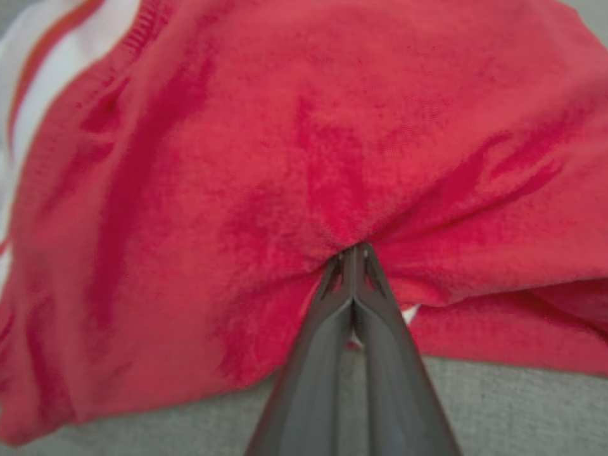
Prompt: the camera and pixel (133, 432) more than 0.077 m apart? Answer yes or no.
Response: yes

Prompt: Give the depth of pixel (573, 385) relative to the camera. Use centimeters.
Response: about 7.9 cm

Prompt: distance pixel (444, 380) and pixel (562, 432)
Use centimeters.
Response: about 3.3 cm

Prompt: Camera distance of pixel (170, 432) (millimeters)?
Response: about 98 mm

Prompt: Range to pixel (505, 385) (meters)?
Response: about 0.081 m

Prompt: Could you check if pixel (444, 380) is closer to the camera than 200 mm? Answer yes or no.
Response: yes

